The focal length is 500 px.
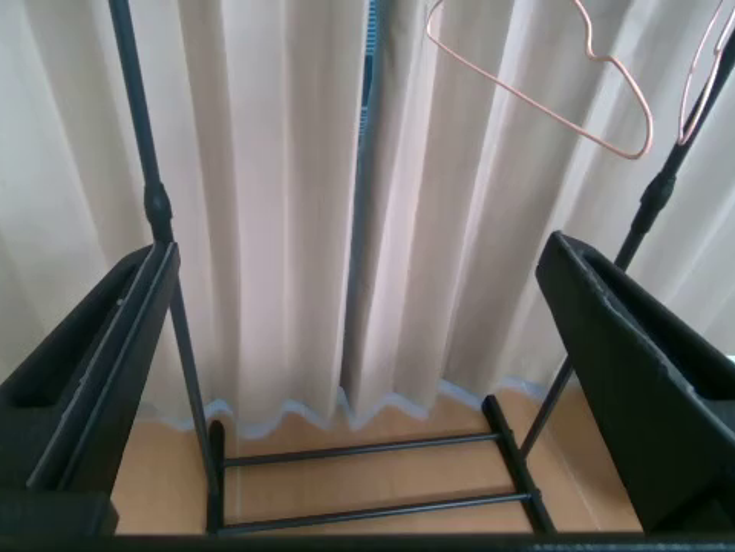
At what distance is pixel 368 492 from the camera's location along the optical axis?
1.219 m

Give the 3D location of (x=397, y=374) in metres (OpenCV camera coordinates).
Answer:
(0.077, 0.263, 1.352)

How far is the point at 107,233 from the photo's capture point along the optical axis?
87.7 centimetres

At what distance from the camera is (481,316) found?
1257 millimetres

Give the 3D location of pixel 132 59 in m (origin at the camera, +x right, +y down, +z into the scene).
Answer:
(-0.248, -0.230, 0.504)

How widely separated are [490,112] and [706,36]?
317mm

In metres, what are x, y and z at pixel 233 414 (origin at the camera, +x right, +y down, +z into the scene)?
(-0.348, 0.359, 1.269)

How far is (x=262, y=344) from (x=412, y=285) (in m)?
0.365

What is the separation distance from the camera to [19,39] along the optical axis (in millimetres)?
644

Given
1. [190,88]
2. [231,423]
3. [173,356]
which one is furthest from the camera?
[231,423]

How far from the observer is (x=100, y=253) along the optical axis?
90.1cm

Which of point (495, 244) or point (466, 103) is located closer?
point (466, 103)

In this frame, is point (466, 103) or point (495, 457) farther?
point (495, 457)

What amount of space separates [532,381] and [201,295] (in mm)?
969

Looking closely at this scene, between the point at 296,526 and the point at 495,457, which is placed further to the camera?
the point at 495,457

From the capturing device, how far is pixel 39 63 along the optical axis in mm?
668

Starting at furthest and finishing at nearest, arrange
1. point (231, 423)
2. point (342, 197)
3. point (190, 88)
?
1. point (231, 423)
2. point (342, 197)
3. point (190, 88)

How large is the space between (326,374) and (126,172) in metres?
0.653

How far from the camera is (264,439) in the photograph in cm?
130.2

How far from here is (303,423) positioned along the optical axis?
4.424ft

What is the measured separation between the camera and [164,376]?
116.7cm

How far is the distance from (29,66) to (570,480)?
1428 millimetres

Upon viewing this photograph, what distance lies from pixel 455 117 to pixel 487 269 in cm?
40.9
